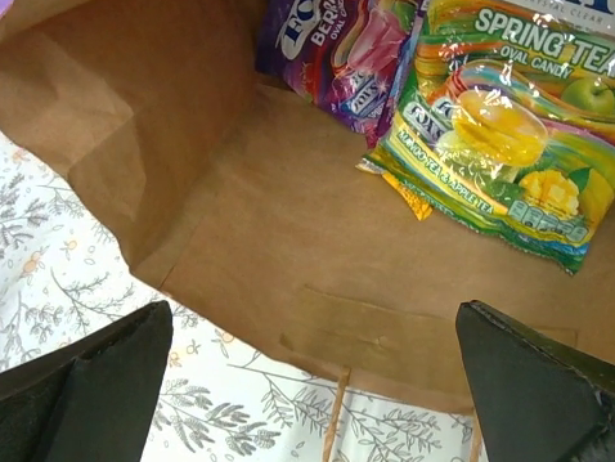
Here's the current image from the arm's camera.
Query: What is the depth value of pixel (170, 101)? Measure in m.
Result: 0.285 metres
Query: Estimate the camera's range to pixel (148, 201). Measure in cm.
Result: 26.2 centimetres
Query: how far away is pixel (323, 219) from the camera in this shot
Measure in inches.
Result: 13.1 inches
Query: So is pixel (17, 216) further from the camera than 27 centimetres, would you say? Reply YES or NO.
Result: YES
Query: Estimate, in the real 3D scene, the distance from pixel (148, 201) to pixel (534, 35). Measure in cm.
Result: 21.2 centimetres
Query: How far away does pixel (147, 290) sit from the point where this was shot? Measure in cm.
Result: 36.5 centimetres
